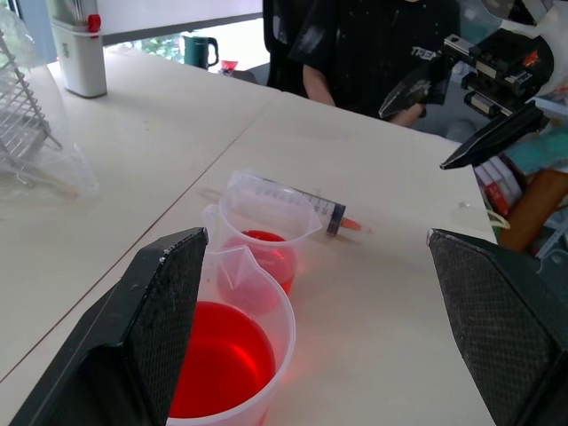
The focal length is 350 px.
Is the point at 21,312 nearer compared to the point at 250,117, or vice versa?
the point at 21,312

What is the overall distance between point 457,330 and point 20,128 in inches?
16.04

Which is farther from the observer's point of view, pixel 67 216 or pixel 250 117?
pixel 250 117

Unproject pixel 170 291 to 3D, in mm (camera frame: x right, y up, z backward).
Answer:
(-23, -16, -73)

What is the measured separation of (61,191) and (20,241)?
73 mm

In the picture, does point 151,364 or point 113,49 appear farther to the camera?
point 113,49

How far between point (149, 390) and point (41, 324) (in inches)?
9.87

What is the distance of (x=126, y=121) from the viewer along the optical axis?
0.505m

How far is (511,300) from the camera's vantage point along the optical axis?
2.60 inches

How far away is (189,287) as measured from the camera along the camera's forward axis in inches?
3.36

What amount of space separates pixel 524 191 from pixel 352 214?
1.280 metres

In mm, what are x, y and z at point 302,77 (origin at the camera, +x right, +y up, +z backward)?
(58, 408, -1033)

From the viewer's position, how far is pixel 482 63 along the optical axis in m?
0.264

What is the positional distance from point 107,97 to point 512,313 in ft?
2.023

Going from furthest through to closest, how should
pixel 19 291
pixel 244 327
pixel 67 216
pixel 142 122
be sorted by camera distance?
pixel 142 122, pixel 67 216, pixel 19 291, pixel 244 327

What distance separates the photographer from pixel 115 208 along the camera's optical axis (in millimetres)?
362

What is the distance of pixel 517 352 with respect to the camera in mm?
64

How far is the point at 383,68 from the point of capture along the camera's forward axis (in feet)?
2.935

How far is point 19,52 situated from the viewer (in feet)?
1.024

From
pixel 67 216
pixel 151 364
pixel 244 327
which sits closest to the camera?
pixel 151 364

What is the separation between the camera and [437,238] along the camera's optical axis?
0.096 meters

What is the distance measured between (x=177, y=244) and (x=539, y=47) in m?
0.299

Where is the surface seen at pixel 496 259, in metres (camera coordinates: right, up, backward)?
(0.045, -0.009, -0.073)
